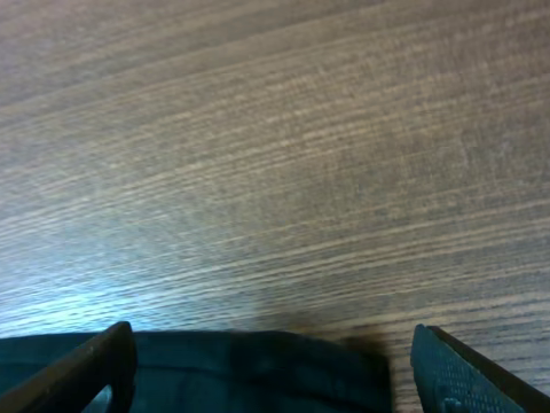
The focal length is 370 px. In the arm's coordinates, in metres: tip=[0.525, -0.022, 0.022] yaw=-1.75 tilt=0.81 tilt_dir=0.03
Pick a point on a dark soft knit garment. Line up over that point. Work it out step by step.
Dark soft knit garment: pixel (268, 372)
Where the gripper would land: (298, 342)
Gap right in the image ≈ -0.010 m
Gap up in the image ≈ -0.009 m
Image right, in the arm's axes = (cos(yaw), sin(yaw)) = (cos(-1.75), sin(-1.75)) = (-0.178, -0.984)
Image up, in the arm's axes = (-sin(yaw), cos(yaw)) = (0.984, -0.178)
Move = gap right × image right + gap up × image up = -0.010 × (-0.178, -0.984) + (-0.009) × (0.984, -0.178) = (-0.007, 0.011) m
New position = tip + move = (0.525, -0.022) + (-0.007, 0.011) = (0.518, -0.011) m
Length of the move = √((-0.007)² + 0.011²) = 0.013 m
Lined up before moving (within 0.02 m)? 0.013 < 0.02, so yes
